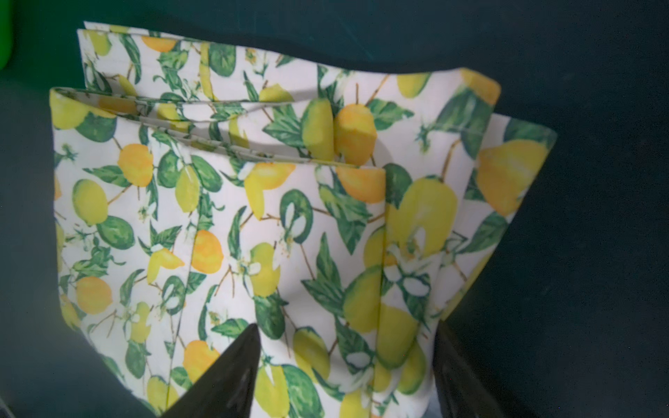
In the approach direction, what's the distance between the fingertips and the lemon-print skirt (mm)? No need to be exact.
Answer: Around 15 millimetres to go.
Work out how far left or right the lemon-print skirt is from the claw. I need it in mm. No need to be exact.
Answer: 16 millimetres left to line up with the lemon-print skirt.
